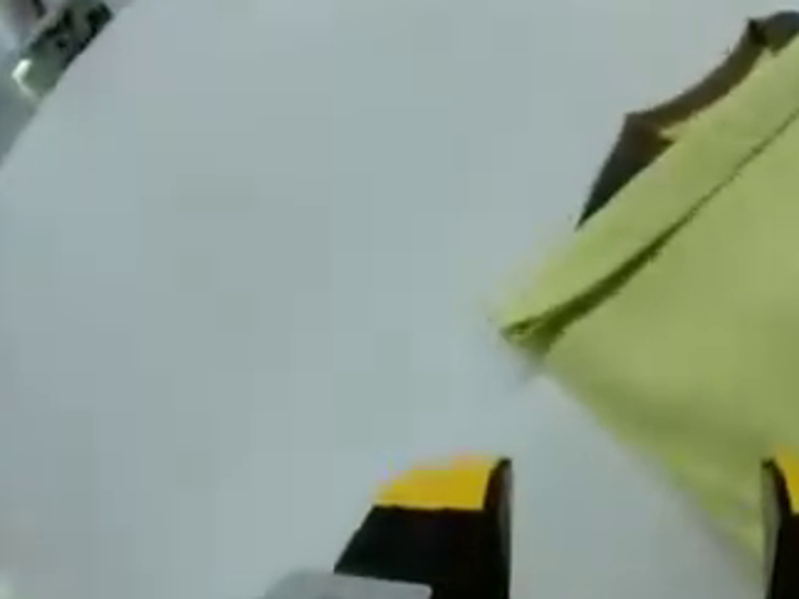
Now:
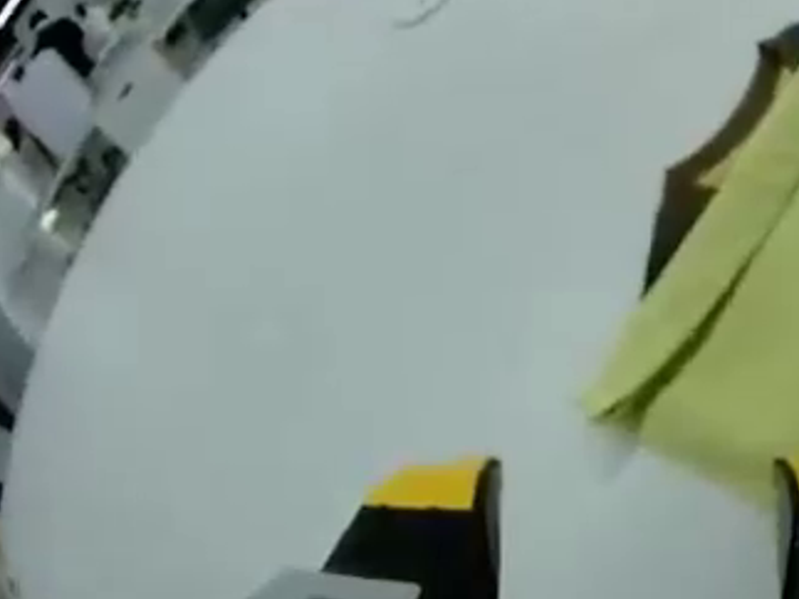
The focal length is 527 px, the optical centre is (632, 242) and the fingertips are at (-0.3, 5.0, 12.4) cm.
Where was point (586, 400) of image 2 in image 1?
[499, 311]
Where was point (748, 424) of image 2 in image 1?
[656, 370]
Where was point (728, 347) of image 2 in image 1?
[649, 292]
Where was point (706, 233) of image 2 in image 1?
[651, 182]
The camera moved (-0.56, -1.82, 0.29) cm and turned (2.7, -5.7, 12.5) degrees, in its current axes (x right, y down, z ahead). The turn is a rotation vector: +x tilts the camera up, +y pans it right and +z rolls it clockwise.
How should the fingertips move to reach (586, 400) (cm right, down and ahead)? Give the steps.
Same point in image 1: (499, 311)
Lens distortion: small
With the camera's turn undone = (499, 311) rotated by (-2.7, 5.7, -12.5) degrees = (573, 356)
Parallax in y = 356 - 400 = -44 px
Pixels from centre = 356 - 242 = 114 px
Depth = (focal length * move down - pixels from centre * move ahead) / parallax = (527 * (-1.82) - 114 * 0.29) / (-44) = (-959.14 - 33.06) / (-44) = -992.2 / (-44) = 22.6 cm
Right of the camera ~ -2.0 cm
Down from the camera ~ 7.0 cm
From the fingertips = (right, down, depth) - fingertips = (-2.0, 7.0, 22.6) - (-0.3, 5.0, 12.4) = (-1.7, 2.0, 10.2) cm
If I closed now, would that point be between the fingertips? no
